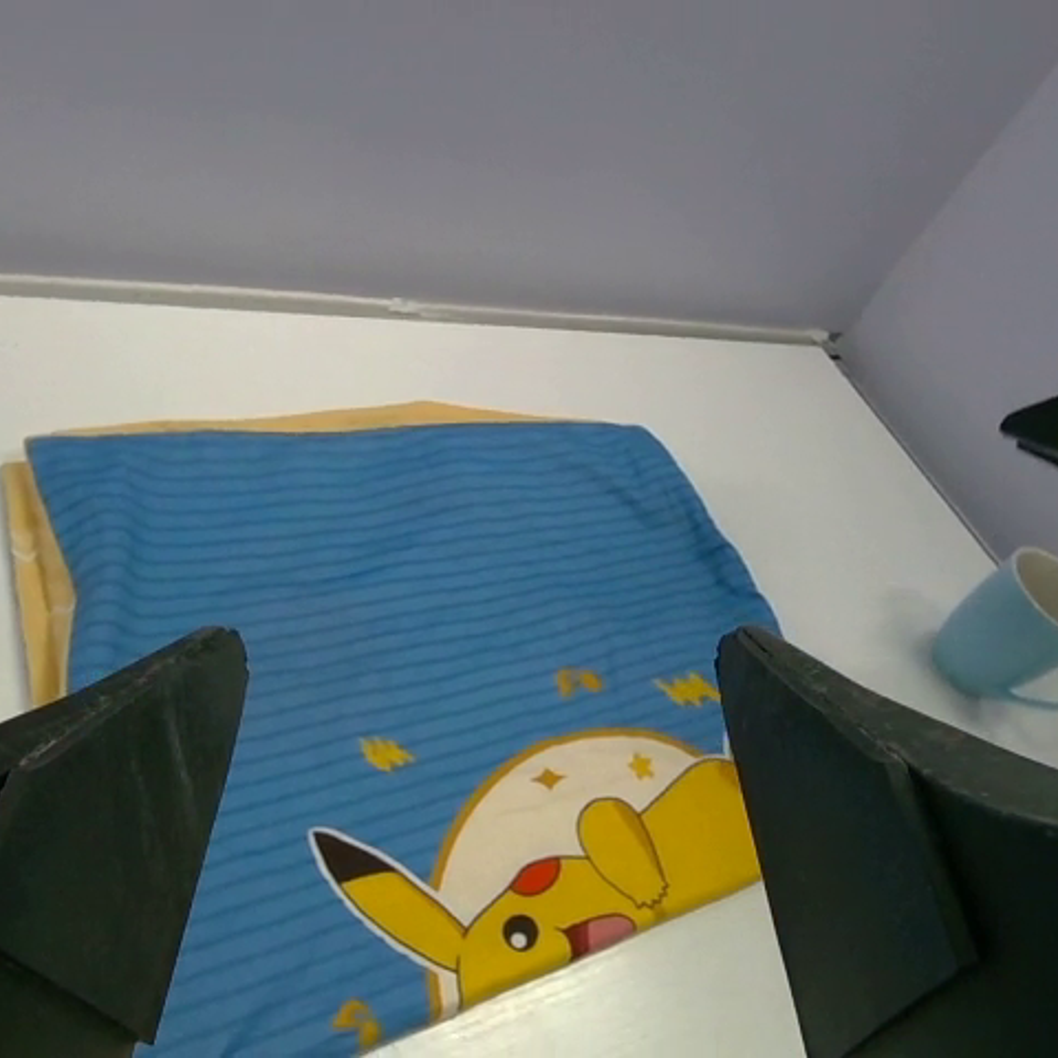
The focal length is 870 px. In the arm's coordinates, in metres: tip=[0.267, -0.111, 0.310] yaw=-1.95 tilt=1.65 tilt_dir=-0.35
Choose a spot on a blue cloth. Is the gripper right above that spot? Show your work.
Blue cloth: pixel (413, 583)
Where the gripper would land: (258, 1049)
Error right in the picture ≈ 0.042 m
Error up in the picture ≈ 0.258 m
Picture right, in the arm's axes = (cos(yaw), sin(yaw)) = (cos(-1.95), sin(-1.95)) = (-0.370, -0.929)
Picture up, in the arm's axes = (-sin(yaw), cos(yaw)) = (0.929, -0.370)
Move = error right * picture right + error up * picture up = 0.042 * (-0.370, -0.929) + 0.258 * (0.929, -0.370) = (0.224, -0.134) m
New position = tip + move = (0.267, -0.111) + (0.224, -0.134) = (0.491, -0.245) m
Length of the move = sqrt(0.224^2 + (-0.134)^2) = 0.261 m
Lined up (within 0.02 m)? 0.261 >= 0.02, so no
